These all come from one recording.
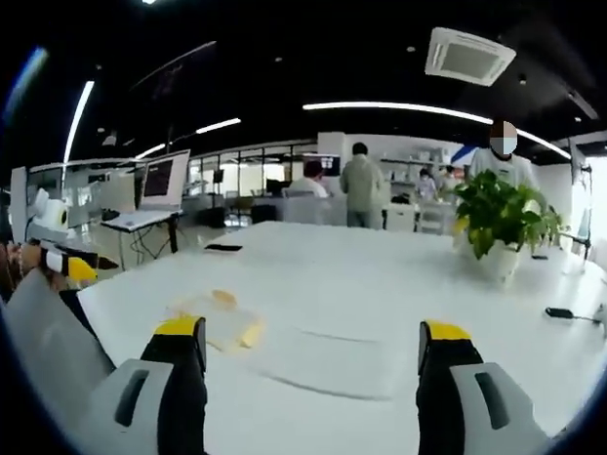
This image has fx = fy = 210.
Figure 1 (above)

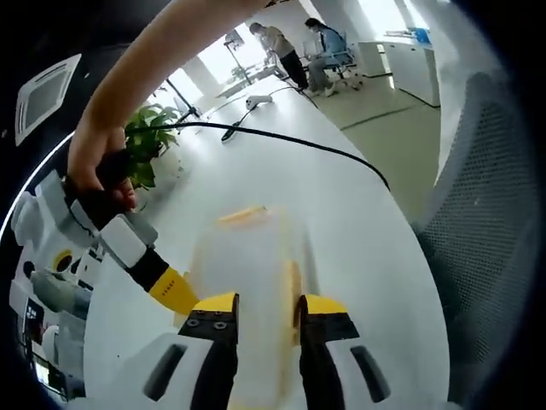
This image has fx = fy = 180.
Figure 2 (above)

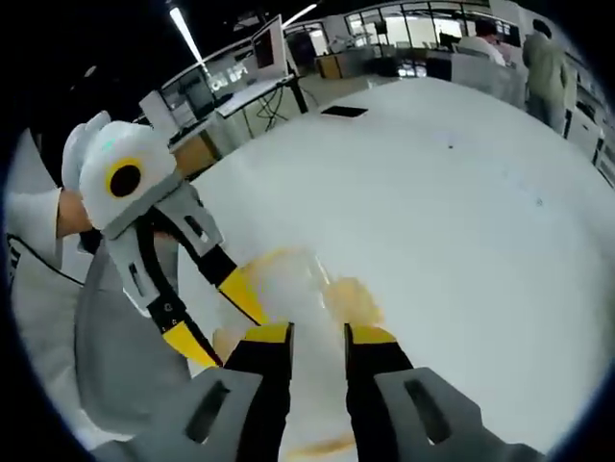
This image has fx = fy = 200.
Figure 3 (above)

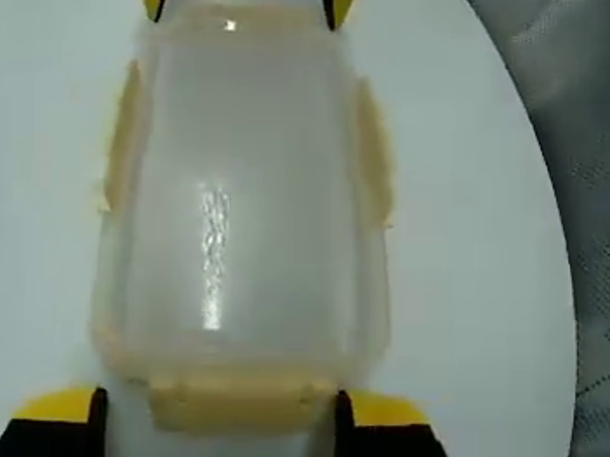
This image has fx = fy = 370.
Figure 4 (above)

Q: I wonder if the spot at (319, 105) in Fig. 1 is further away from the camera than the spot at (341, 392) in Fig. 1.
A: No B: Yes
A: B
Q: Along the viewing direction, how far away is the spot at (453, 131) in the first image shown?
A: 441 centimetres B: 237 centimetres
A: A
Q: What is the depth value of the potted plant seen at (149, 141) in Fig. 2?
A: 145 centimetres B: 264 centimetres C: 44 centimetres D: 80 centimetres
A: C
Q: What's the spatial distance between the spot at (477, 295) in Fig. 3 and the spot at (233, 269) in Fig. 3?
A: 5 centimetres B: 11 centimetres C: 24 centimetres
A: C
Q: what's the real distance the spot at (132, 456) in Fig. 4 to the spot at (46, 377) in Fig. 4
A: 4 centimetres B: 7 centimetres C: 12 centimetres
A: A
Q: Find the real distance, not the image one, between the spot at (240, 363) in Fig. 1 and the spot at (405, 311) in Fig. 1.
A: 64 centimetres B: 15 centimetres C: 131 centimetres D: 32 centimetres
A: D
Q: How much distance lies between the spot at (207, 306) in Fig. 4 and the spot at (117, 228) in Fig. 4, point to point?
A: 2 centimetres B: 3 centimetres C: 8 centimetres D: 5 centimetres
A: D
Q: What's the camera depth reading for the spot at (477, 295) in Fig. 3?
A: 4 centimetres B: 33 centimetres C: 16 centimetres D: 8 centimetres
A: C
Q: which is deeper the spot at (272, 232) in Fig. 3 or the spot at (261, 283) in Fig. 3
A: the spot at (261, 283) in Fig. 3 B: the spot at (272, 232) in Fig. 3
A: B
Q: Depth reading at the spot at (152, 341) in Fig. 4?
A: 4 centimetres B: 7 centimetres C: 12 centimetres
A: C
